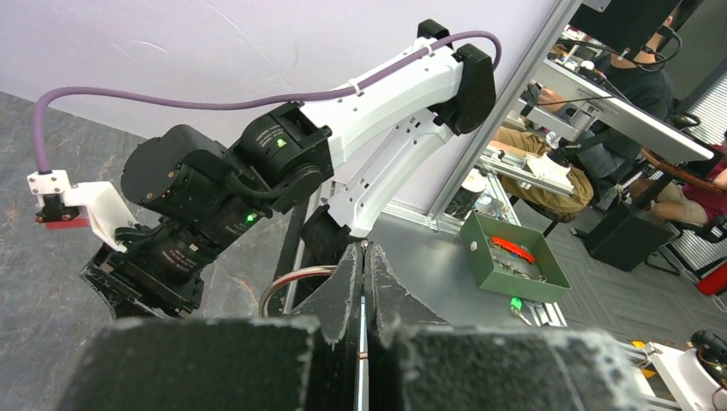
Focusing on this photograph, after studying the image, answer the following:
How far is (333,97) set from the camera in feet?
1.172

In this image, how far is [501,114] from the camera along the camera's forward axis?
74.0 cm

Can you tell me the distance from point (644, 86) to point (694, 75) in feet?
12.139

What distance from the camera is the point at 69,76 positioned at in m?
0.709

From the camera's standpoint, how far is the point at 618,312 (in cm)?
243.9

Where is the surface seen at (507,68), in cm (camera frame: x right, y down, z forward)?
(26.4, -26.3, 70.3)

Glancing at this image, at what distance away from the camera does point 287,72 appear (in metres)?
0.707

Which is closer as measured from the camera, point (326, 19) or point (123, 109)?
point (326, 19)

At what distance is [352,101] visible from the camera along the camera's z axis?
0.360 meters

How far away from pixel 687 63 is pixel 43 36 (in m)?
5.319

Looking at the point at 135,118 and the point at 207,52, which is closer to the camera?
the point at 207,52

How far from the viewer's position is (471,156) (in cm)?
79.7

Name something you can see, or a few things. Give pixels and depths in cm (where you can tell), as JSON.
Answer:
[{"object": "thin silvery keyring", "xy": [286, 281]}, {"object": "green tray", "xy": [480, 248], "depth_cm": 80.1}]

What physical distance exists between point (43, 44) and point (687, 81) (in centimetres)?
525.0

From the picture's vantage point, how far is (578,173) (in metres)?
1.432

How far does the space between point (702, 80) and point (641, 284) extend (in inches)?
98.69

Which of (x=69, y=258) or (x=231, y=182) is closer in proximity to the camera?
(x=231, y=182)

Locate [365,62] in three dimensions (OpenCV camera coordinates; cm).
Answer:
(-0.7, -27.1, 69.7)
